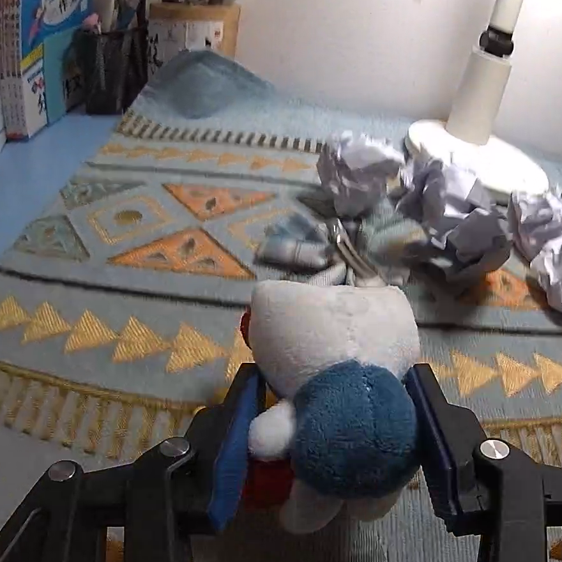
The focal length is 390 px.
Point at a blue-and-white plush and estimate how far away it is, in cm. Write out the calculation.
Position in the image: (334, 352)
Opposite edges: (273, 407), (414, 407)
Size in the image = 414 - 273 = 141 px
Physical size ~ 3.4 cm
Depth = focal length * physical size / size in the image = 390 * 3.4 / 141 = 9.4 cm
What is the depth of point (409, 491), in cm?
13.0
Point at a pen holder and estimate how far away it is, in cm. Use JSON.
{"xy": [114, 66], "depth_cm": 31.9}
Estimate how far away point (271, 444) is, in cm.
8.5
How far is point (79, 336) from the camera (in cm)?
15.3
